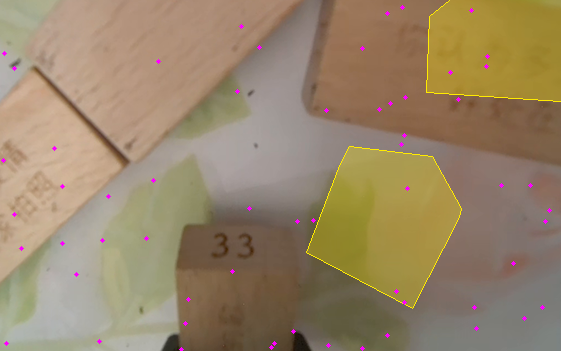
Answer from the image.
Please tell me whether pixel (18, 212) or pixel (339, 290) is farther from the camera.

Pixel (339, 290)

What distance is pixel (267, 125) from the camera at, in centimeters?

About 8.6 cm

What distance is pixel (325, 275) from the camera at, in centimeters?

About 10.3 cm

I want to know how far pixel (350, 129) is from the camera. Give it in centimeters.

About 8.7 cm

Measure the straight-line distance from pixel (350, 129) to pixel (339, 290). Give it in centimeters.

About 4.2 cm

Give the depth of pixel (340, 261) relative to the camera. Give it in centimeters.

About 10.1 cm

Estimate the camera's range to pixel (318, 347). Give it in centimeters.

About 11.3 cm

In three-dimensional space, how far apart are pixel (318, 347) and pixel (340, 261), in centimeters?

About 2.8 cm

